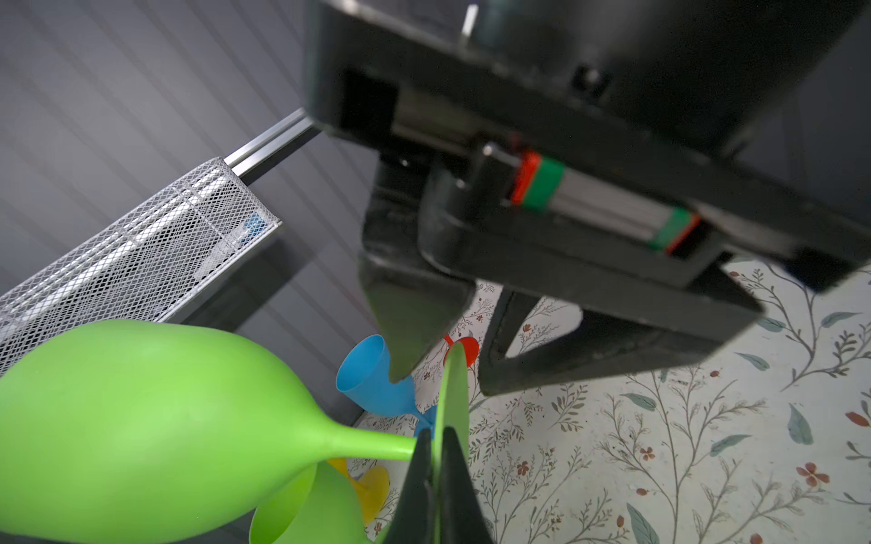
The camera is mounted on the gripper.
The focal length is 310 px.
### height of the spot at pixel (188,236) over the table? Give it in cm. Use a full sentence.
Relative to the table, the height of the spot at pixel (188,236) is 40.6 centimetres.

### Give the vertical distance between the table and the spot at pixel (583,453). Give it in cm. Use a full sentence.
Relative to the table, the height of the spot at pixel (583,453) is 0.0 centimetres.

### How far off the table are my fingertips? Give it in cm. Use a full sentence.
The fingertips are 27.6 centimetres off the table.

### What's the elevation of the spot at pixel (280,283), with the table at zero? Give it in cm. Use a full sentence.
The spot at pixel (280,283) is 27.2 centimetres above the table.

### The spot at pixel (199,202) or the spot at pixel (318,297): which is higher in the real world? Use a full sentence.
Of the spot at pixel (199,202) and the spot at pixel (318,297), the spot at pixel (199,202) is higher.

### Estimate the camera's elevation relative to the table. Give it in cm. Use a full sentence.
The camera is 35.0 centimetres above the table.

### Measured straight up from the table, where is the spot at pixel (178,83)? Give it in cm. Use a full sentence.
The spot at pixel (178,83) is 57.3 centimetres above the table.

